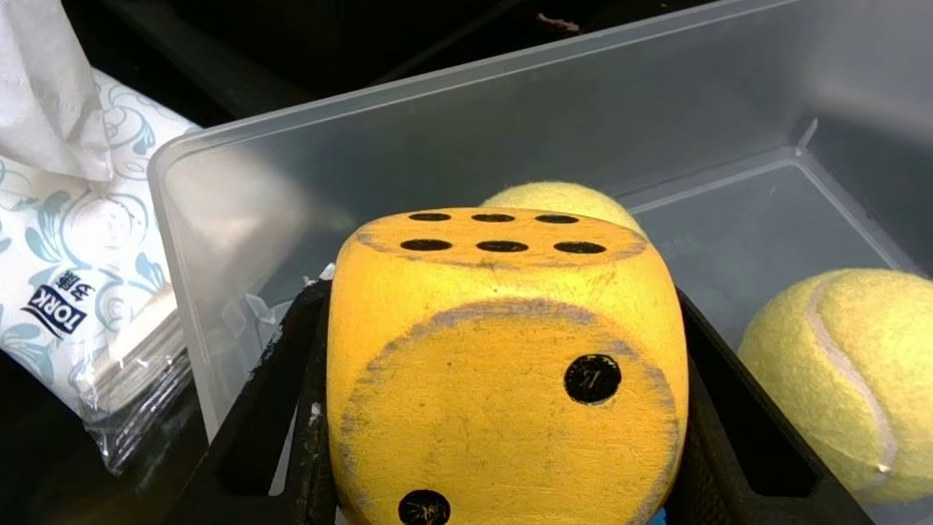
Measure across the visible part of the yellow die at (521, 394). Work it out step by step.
Real size ≈ 4.9 cm
Opposite edges: (328, 394), (686, 394)
Size in the image = 686 − 328 = 358 px
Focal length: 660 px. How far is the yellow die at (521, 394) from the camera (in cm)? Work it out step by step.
Distance = focal length × real size / size in the image = 660 × 4.9 / 358 = 9.0 cm
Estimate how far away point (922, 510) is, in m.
0.190
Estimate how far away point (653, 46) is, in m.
0.201
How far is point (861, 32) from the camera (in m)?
0.210
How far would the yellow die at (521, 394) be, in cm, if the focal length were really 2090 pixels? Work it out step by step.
Distance = focal length × real size / size in the image = 2090 × 4.9 / 358 = 28.6 cm
